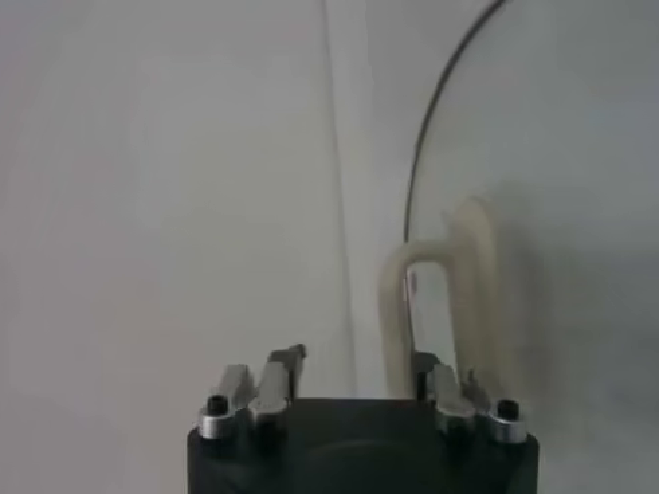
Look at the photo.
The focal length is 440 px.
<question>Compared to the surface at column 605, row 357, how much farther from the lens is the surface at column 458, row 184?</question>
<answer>88 mm.</answer>
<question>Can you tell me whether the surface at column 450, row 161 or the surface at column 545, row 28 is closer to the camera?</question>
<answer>The surface at column 545, row 28.</answer>
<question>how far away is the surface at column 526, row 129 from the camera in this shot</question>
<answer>194 mm.</answer>
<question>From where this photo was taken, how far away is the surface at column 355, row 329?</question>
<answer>524 mm.</answer>
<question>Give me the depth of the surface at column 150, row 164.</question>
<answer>495 mm.</answer>
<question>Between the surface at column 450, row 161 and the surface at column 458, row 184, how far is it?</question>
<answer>15 mm.</answer>
